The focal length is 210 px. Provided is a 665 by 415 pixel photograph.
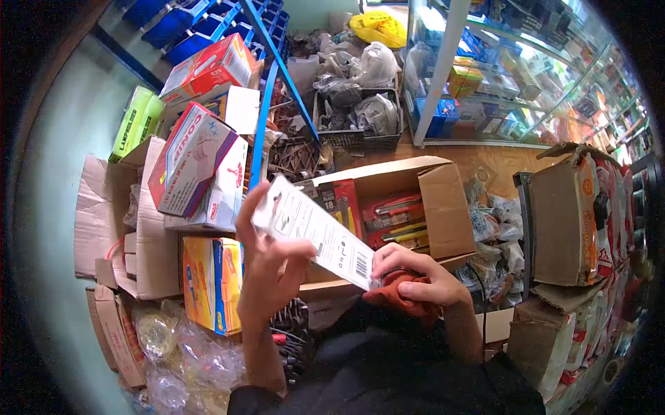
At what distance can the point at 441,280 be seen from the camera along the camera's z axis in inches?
9.52

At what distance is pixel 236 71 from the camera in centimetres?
40.1

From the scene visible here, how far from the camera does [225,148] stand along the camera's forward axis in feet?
0.96

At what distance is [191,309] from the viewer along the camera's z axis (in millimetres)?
324

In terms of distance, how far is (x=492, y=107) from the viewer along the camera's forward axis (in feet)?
2.44

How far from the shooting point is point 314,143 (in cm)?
100.0

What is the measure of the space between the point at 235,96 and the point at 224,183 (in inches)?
8.98

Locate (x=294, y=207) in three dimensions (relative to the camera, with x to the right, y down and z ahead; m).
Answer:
(-0.043, -0.005, 0.218)

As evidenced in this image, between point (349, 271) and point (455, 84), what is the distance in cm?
73.6

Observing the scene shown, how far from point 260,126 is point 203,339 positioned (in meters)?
0.48

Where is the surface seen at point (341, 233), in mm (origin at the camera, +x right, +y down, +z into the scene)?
(5, 27, 259)

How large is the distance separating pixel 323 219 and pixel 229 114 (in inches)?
13.64

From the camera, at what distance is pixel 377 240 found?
47.4 centimetres

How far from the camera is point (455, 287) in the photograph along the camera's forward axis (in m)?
0.24

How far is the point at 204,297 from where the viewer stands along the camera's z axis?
1.054 ft

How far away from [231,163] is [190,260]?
21.2 cm

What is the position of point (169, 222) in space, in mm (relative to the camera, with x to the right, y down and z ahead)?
(-325, 21, 318)
